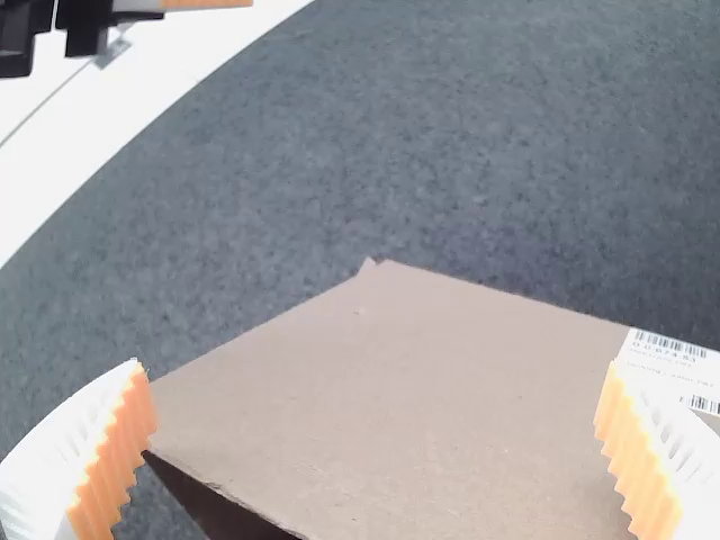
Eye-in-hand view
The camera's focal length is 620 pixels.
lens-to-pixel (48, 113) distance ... 59.7cm
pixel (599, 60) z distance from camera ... 37.5cm
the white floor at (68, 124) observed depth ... 56.1cm
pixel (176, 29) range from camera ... 60.3cm
